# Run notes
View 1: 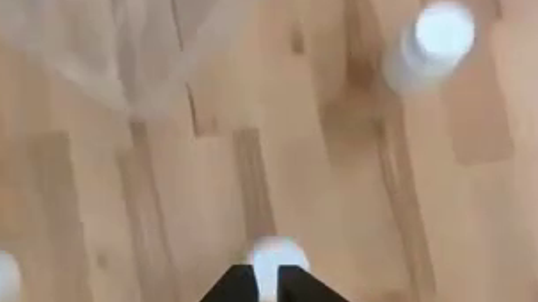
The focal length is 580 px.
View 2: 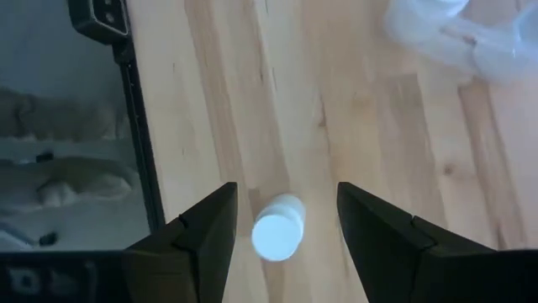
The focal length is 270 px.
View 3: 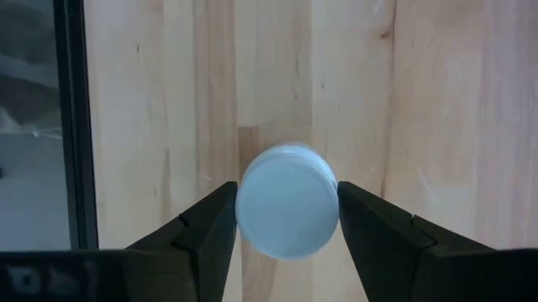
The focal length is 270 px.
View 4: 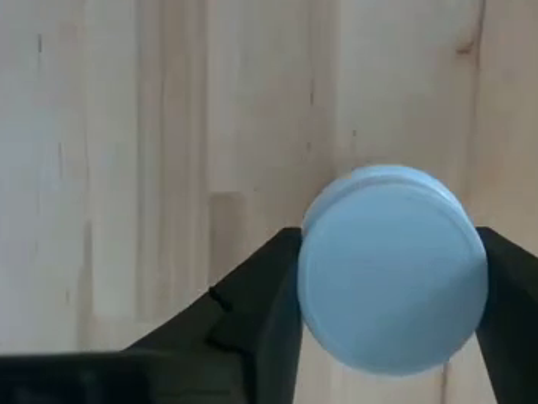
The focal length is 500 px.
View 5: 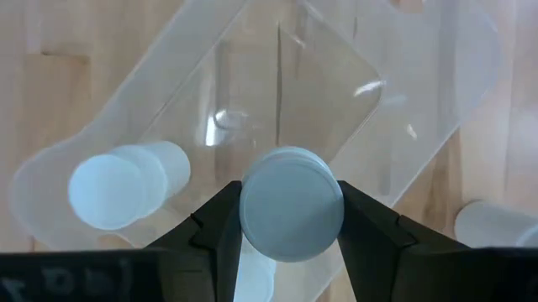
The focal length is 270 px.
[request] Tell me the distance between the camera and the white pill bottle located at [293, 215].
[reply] 9.0 cm.
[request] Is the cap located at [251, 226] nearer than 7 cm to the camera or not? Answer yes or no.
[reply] No.
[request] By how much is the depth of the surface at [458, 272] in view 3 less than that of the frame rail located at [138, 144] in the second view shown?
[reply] 24.9 cm.
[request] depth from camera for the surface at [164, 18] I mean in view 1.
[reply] 41.8 cm.
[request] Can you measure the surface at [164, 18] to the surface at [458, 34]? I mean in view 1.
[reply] 19.8 cm.
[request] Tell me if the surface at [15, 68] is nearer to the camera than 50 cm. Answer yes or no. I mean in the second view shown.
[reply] No.
